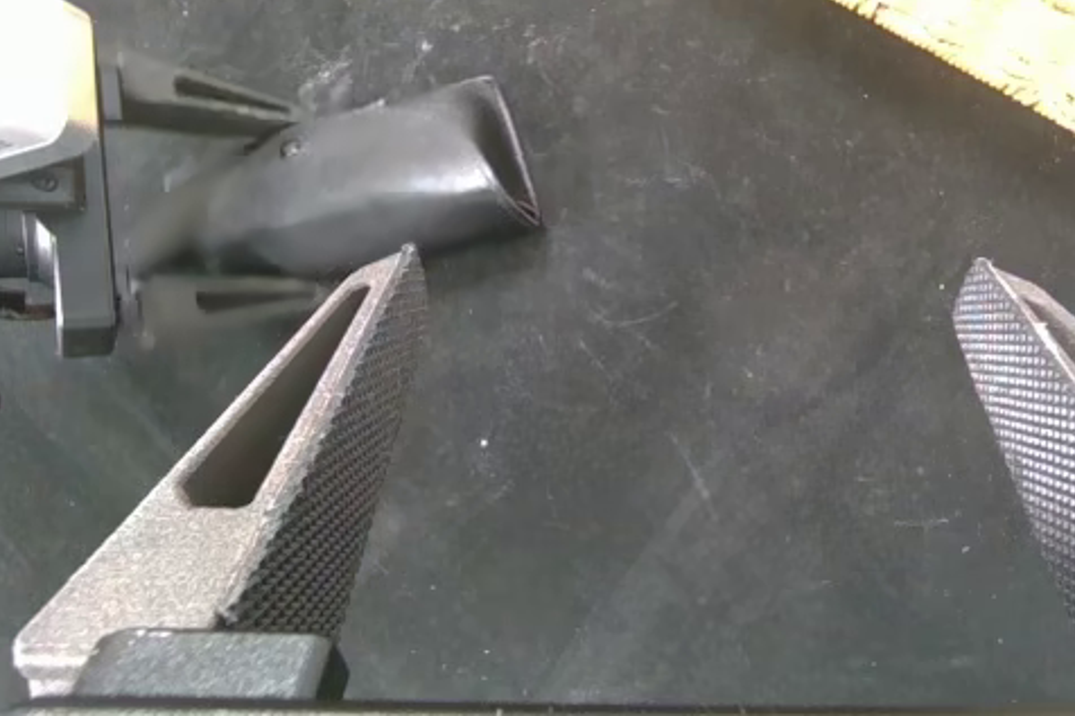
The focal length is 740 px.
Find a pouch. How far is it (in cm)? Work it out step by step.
Position in the image: (371, 161)
Opposite edges: (143, 238), (521, 150)
Size in pixels = √((521 − 143)² + (238 − 150)²) = 388 px
Physical size ≈ 16.0 cm
Distance from the camera = focal length × physical size ÷ size in pixels = 740 × 16.0 ÷ 388 = 30.5 cm
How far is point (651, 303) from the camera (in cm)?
28.6
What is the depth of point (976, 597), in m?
0.246
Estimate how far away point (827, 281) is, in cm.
27.4
